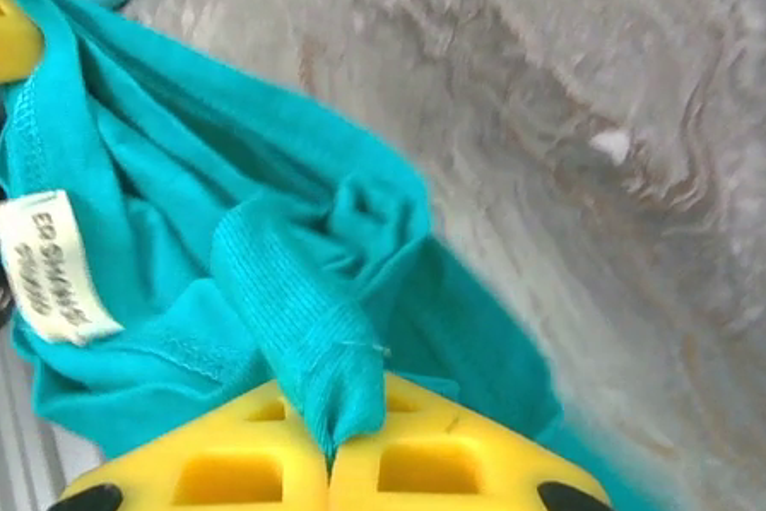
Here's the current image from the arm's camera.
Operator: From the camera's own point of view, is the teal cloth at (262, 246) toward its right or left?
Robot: left
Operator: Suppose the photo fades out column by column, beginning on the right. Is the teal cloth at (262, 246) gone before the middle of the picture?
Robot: no
